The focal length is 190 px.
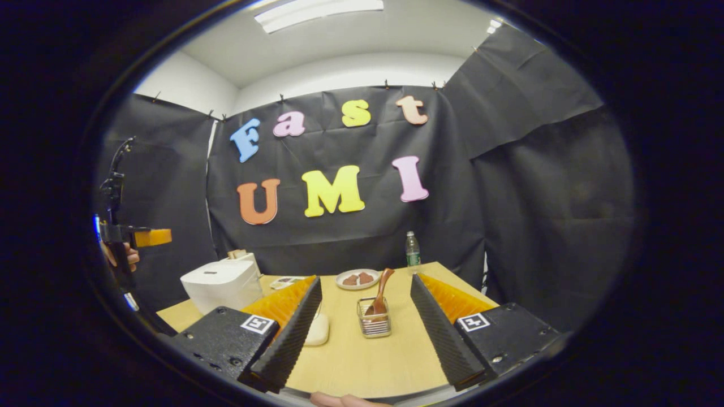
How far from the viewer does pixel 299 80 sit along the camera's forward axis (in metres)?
1.312

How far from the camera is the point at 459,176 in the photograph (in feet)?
3.332

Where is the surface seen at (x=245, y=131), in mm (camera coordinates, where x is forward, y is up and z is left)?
(1014, 632, 870)

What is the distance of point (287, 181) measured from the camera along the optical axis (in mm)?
1058

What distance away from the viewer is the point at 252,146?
1.026 metres

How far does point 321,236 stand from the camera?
41.22 inches

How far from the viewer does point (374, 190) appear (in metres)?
1.060

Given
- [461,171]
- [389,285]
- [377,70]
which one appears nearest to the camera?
[389,285]

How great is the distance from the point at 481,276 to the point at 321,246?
1.100 metres

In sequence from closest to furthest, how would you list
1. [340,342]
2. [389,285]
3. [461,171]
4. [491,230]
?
[340,342]
[389,285]
[491,230]
[461,171]

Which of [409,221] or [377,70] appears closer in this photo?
[409,221]

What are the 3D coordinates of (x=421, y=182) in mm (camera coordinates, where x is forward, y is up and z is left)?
(1034, 171, -346)

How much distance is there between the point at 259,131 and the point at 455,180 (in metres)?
1.388

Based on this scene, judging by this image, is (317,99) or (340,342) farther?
(317,99)

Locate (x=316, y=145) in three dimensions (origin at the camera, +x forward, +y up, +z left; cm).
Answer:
(109.1, 45.8, 30.4)

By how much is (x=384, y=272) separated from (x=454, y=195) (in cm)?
78.4

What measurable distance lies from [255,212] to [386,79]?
1.656 metres

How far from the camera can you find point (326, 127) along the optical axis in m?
1.107

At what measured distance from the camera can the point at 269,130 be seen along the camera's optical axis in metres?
1.057

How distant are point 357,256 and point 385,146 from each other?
783mm

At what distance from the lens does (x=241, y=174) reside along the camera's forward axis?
3.279 feet

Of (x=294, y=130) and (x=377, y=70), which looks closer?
(x=294, y=130)

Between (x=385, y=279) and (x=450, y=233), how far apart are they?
715 mm
